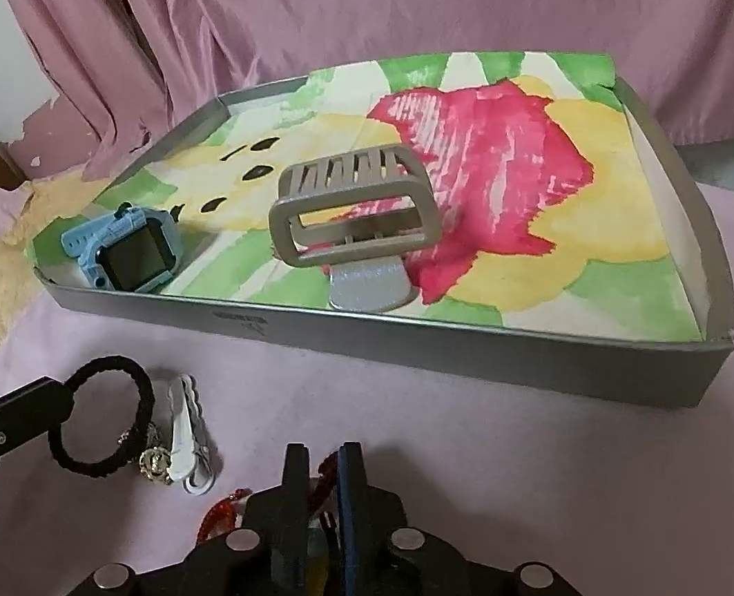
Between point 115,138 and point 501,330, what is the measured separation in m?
1.79

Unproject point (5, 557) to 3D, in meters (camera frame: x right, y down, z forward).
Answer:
(-0.162, 0.114, 0.111)

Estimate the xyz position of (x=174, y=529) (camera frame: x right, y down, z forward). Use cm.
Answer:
(-6.5, 7.9, 11.9)

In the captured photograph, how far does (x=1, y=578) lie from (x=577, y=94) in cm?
42.6

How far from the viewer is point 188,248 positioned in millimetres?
228

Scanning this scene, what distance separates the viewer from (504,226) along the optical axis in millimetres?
185

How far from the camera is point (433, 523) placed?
0.11 meters

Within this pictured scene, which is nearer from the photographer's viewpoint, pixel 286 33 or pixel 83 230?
pixel 83 230

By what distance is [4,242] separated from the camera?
132.9 centimetres

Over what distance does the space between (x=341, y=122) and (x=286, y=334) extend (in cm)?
20.8

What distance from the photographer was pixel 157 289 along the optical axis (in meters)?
0.21

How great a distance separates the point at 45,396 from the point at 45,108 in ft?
6.64

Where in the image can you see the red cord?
(323, 476)

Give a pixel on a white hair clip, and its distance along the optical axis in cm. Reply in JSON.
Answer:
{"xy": [188, 427], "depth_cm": 14.3}

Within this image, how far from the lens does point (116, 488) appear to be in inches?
5.21

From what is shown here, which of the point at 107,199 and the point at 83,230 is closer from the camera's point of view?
the point at 83,230

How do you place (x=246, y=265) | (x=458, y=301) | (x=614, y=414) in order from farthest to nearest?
1. (x=246, y=265)
2. (x=458, y=301)
3. (x=614, y=414)

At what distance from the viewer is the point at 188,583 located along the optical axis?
54 millimetres

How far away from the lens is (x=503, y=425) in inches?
4.94
